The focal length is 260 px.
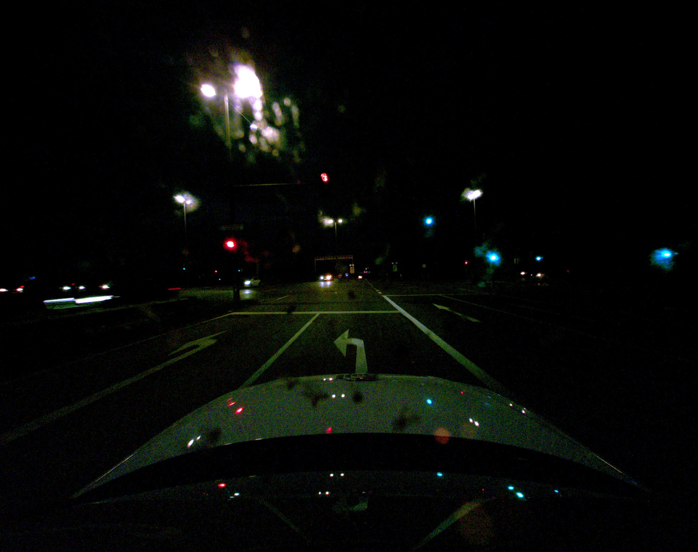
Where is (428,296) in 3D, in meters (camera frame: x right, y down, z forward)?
(4.77, 1.39, 16.68)

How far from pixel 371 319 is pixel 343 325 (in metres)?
1.27

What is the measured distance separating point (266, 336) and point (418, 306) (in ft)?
24.2

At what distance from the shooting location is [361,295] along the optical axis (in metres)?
18.2

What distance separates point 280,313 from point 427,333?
610 cm

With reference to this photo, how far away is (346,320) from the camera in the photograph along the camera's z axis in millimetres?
8652

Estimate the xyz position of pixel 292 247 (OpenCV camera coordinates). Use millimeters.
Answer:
(-11359, -4942, 48663)

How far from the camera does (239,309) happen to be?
1215 centimetres

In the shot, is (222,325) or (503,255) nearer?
(222,325)

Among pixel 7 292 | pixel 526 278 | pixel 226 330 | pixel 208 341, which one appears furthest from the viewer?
pixel 526 278

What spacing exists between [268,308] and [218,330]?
14.8ft

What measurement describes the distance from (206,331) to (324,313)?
14.0ft

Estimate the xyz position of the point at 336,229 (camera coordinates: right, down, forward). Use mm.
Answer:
(-3282, -8194, 48546)

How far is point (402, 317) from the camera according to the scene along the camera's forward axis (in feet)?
29.2

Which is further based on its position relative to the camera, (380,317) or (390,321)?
(380,317)

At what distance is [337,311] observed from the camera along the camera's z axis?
10672mm

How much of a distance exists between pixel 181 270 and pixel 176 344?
107 feet

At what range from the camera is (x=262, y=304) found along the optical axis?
1364 cm

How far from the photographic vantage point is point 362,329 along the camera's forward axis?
720 centimetres

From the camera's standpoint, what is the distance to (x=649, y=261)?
4865 centimetres

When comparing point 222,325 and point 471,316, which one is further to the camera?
point 471,316

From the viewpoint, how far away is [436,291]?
2082cm

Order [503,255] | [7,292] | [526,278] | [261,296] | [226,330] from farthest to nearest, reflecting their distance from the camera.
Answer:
[503,255] > [526,278] > [7,292] > [261,296] > [226,330]
